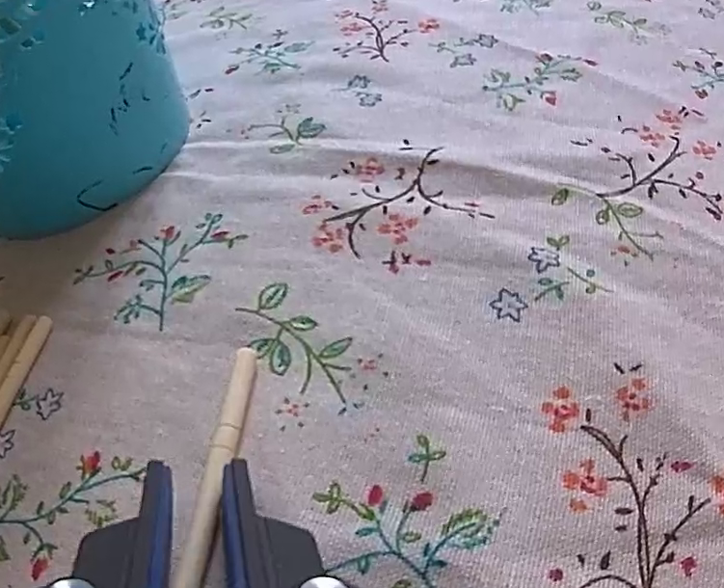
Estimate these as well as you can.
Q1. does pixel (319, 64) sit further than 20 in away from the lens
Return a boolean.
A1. false

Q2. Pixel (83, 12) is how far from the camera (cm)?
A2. 15.3 cm

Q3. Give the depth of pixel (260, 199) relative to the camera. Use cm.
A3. 18.9 cm

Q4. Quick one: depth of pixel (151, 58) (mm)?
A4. 190 mm

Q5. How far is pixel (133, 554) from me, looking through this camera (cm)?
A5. 8.0 cm

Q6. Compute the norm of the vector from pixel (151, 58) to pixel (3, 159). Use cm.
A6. 6.4 cm

